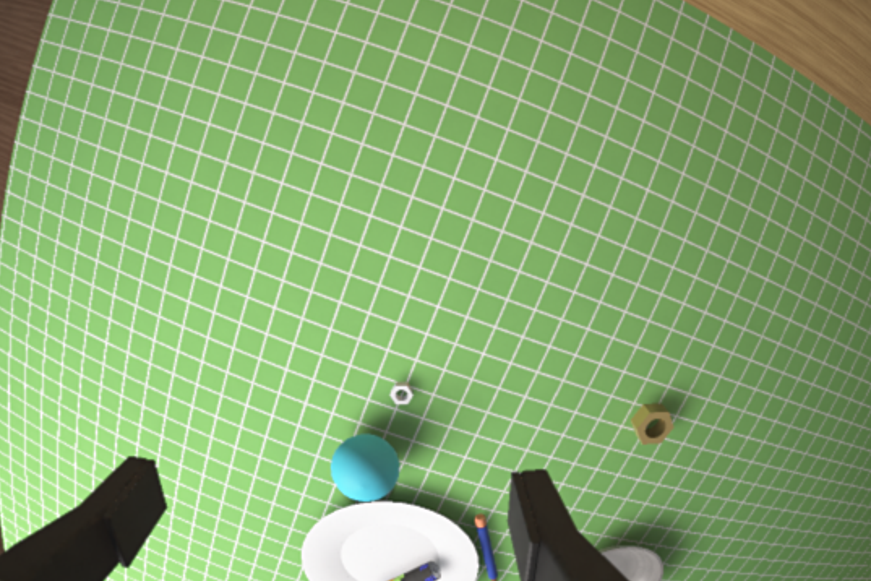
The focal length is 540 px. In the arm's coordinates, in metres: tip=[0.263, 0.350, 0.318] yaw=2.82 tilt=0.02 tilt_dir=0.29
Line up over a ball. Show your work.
Ball: at (365, 468)
Where the gripper would land: (395, 257)
Gap right in the picture: about -0.024 m
Gap up in the picture: about -0.156 m
Picture right, in the arm's axes = (cos(yaw), sin(yaw)) = (cos(2.82), sin(2.82)) = (-0.949, 0.316)
Picture up, in the arm's axes = (-sin(yaw), cos(yaw)) = (-0.316, -0.949)
Move = gap right * picture right + gap up * picture up = -0.024 * (-0.949, 0.316) + (-0.156) * (-0.316, -0.949) = (0.072, 0.140) m
Goal = tip + move = (0.263, 0.350) + (0.072, 0.140) = (0.335, 0.490) m
Distance to move = sqrt(0.072^2 + 0.140^2) = 0.157 m
Lined up before moving (within 0.02 m)? 0.157 >= 0.02, so no
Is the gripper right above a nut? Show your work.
Nut: at (401, 398)
Where the gripper would land: (395, 257)
Gap right in the picture: about 0.002 m
Gap up in the picture: about -0.117 m
Picture right, in the arm's axes = (cos(yaw), sin(yaw)) = (cos(2.82), sin(2.82)) = (-0.949, 0.316)
Picture up, in the arm's axes = (-sin(yaw), cos(yaw)) = (-0.316, -0.949)
Move = gap right * picture right + gap up * picture up = 0.002 * (-0.949, 0.316) + (-0.117) * (-0.316, -0.949) = (0.035, 0.112) m
Goal = tip + move = (0.263, 0.350) + (0.035, 0.112) = (0.298, 0.462) m
Distance to move = sqrt(0.035^2 + 0.112^2) = 0.117 m
Lined up (within 0.02 m)? 0.117 >= 0.02, so no
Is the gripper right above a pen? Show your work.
Pen: at (487, 547)
Where the gripper would land: (395, 257)
Gap right in the picture: about 0.080 m
Gap up in the picture: about -0.281 m
Picture right, in the arm's axes = (cos(yaw), sin(yaw)) = (cos(2.82), sin(2.82)) = (-0.949, 0.316)
Picture up, in the arm's axes = (-sin(yaw), cos(yaw)) = (-0.316, -0.949)
Move = gap right * picture right + gap up * picture up = 0.080 * (-0.949, 0.316) + (-0.281) * (-0.316, -0.949) = (0.013, 0.292) m
Goal = tip + move = (0.263, 0.350) + (0.013, 0.292) = (0.276, 0.642) m
Distance to move = sqrt(0.013^2 + 0.292^2) = 0.292 m
Lined up (within 0.02 m)? 0.292 >= 0.02, so no
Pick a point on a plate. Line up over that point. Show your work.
Plate: at (385, 554)
Where the gripper would land: (395, 257)
Gap right in the picture: about -0.019 m
Gap up in the picture: about -0.295 m
Picture right, in the arm's axes = (cos(yaw), sin(yaw)) = (cos(2.82), sin(2.82)) = (-0.949, 0.316)
Picture up, in the arm's axes = (-sin(yaw), cos(yaw)) = (-0.316, -0.949)
Move = gap right * picture right + gap up * picture up = -0.019 * (-0.949, 0.316) + (-0.295) * (-0.316, -0.949) = (0.111, 0.274) m
Goal = tip + move = (0.263, 0.350) + (0.111, 0.274) = (0.374, 0.624) m
Distance to move = sqrt(0.111^2 + 0.274^2) = 0.296 m
Lined up before moving (within 0.02 m)? 0.296 >= 0.02, so no
